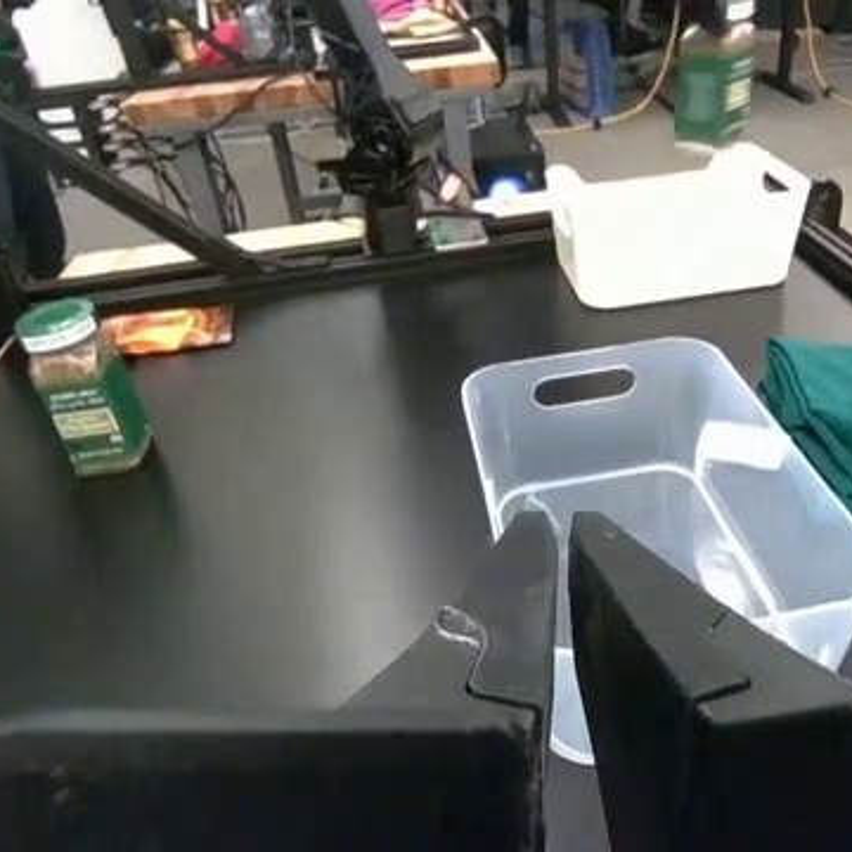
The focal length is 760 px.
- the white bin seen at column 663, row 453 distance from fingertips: 38.1 centimetres
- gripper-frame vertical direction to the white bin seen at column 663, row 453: down
